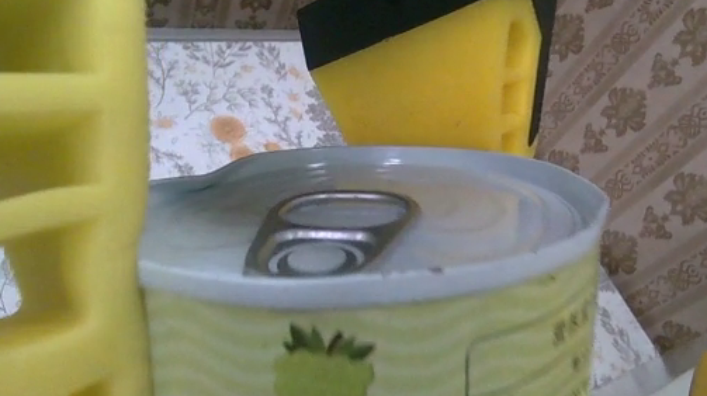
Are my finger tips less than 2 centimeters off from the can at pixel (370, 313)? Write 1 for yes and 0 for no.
0
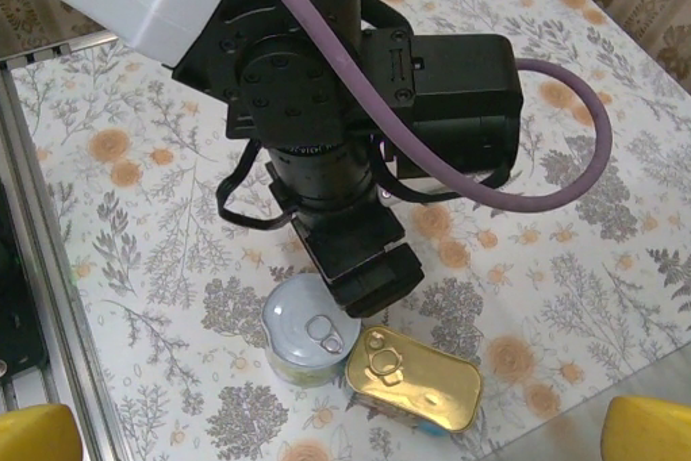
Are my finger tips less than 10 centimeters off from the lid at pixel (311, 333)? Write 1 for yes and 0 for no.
0
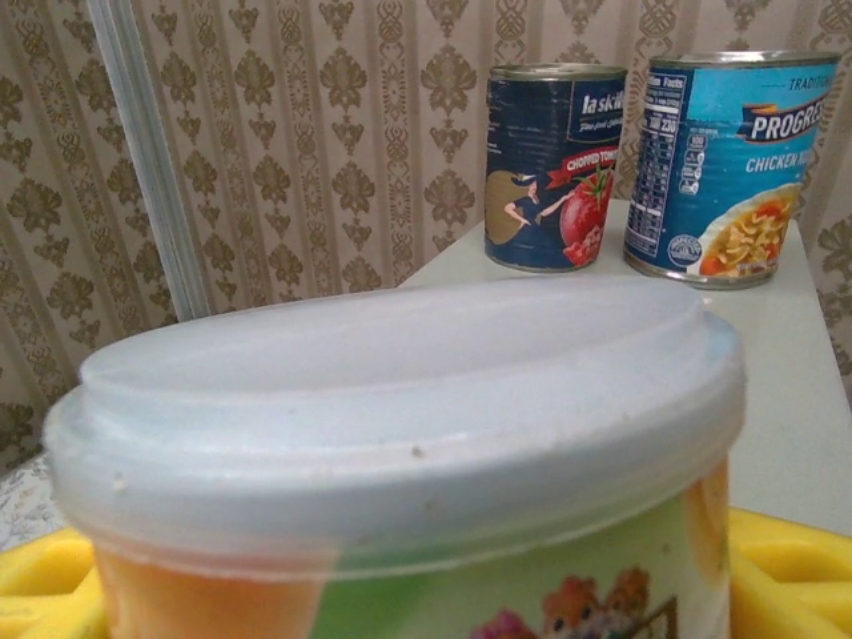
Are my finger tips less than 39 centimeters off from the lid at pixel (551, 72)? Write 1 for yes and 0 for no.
1
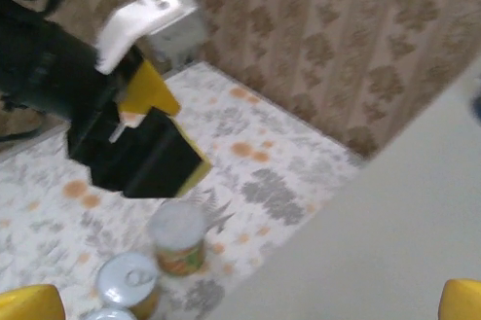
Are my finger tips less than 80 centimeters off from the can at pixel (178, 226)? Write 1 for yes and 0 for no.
1
